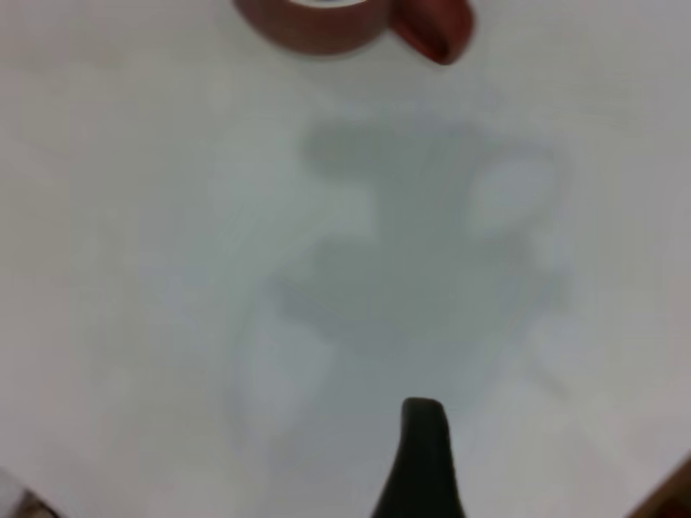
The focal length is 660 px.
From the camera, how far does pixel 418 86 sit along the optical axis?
362 mm

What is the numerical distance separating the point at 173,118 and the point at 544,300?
231mm

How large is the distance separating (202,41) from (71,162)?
9.4 cm

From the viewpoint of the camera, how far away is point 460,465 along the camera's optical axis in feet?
1.28

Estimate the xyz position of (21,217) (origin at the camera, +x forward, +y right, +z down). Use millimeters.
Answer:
(349, -168, -25)

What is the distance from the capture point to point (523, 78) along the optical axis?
36.7 centimetres

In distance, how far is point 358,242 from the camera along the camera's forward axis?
36.7cm

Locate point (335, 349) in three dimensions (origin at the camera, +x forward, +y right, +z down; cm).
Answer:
(37.3, -0.2, 4.8)

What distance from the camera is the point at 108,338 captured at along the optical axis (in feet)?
1.18

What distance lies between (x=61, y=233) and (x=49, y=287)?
3.0cm

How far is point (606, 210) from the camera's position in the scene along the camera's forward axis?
37.9 centimetres

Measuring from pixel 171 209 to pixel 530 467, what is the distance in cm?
25.7

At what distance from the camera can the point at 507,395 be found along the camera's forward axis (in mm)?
387

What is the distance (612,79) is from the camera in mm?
372

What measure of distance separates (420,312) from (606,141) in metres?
0.14

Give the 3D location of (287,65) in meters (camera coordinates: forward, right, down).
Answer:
(0.354, -0.028, -0.107)

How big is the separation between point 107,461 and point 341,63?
0.837ft

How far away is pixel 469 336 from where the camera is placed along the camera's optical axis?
14.96 inches
